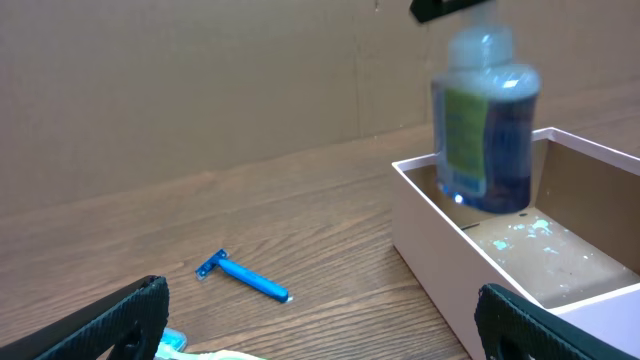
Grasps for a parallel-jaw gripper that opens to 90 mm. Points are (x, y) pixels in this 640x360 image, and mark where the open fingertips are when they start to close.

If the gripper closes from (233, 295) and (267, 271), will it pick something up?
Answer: Yes

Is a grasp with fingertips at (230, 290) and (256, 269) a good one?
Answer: Yes

